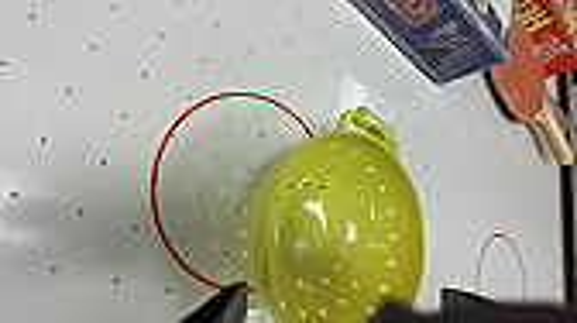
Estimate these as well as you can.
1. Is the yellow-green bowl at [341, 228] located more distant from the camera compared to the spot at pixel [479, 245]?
No.
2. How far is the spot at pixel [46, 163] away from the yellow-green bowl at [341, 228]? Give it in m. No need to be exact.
0.17
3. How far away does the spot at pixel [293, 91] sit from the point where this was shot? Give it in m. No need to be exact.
0.23
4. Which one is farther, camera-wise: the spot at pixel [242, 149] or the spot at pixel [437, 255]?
spot at pixel [437, 255]
